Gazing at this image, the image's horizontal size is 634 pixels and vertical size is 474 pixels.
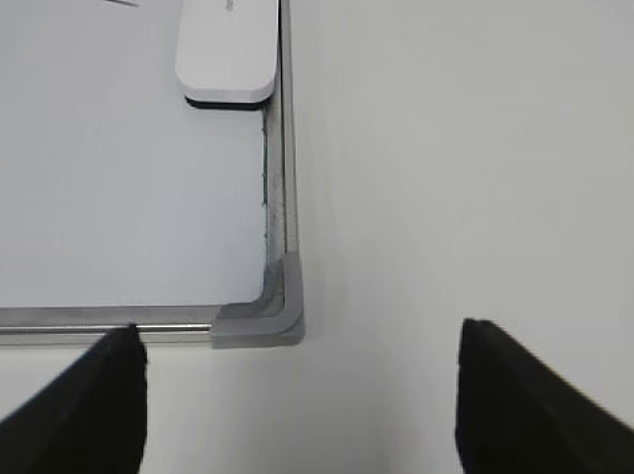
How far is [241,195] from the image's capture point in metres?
0.378

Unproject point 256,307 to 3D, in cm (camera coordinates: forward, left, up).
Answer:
(33.3, 3.1, -3.6)

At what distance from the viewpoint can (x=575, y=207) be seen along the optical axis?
396 mm

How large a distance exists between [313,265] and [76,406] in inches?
10.77

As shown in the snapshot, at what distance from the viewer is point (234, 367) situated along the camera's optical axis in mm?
327

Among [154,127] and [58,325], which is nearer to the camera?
[58,325]

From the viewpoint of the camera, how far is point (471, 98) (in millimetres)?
436

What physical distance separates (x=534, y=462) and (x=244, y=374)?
9.87 inches

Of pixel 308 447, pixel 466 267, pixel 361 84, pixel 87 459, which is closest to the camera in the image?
pixel 87 459

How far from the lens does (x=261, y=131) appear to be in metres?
0.403

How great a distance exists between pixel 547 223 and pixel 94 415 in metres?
0.341

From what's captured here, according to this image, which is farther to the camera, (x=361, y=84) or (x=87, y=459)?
(x=361, y=84)

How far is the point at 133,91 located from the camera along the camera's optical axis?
16.20 inches

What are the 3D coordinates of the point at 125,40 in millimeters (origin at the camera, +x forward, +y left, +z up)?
(434, 127, 131)

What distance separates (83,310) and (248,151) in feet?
0.437

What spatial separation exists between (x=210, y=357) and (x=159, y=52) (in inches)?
8.45

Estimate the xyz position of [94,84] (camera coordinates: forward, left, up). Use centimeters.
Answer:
(41.2, 14.0, 9.6)

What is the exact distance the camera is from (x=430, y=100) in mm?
431

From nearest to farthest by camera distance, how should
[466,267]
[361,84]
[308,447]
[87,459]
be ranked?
1. [87,459]
2. [308,447]
3. [466,267]
4. [361,84]

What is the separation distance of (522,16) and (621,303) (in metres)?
0.230

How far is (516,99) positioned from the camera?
1.439 ft

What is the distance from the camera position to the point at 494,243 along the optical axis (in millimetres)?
378

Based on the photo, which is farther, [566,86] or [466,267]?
[566,86]
